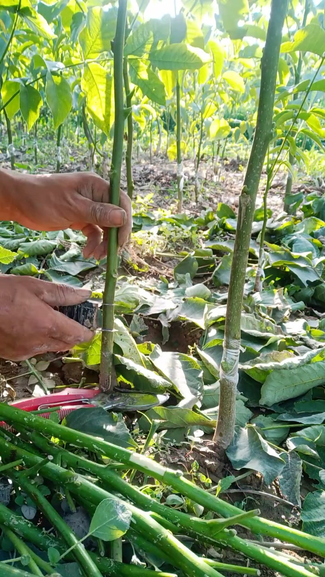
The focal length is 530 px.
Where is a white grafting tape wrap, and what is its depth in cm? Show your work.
Pixel: (230, 361)
Edges: (228, 380), (233, 339)
Span in the image = √((233 - 228)² + (380 - 339)²) = 41 px
True span ≈ 4.9 cm
Distance from the camera = focal length · true span / span in the image = 530 · 4.9 / 41 = 63.3 cm
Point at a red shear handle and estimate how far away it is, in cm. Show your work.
Pixel: (55, 399)
Edges: (12, 405), (98, 391)
Span in the image = √((98 - 12)² + (405 - 391)²) = 87 px
True span ≈ 11.6 cm
Distance from the camera = focal length · true span / span in the image = 530 · 11.6 / 87 = 70.7 cm
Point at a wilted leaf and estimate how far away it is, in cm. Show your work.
Pixel: (101, 425)
Edges: (69, 414), (136, 443)
Span in the image = √((136 - 69)² + (443 - 414)²) = 73 px
True span ≈ 9.0 cm
Distance from the camera = focal length · true span / span in the image = 530 · 9.0 / 73 = 65.3 cm
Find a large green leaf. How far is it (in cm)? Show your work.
Pixel: (176, 418)
Edges: (142, 417), (215, 420)
Span in the image = √((215 - 142)² + (420 - 417)²) = 73 px
True span ≈ 9.5 cm
Distance from the camera = focal length · true span / span in the image = 530 · 9.5 / 73 = 69.0 cm
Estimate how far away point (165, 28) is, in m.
0.646
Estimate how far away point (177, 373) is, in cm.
77.6
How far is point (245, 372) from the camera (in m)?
0.793
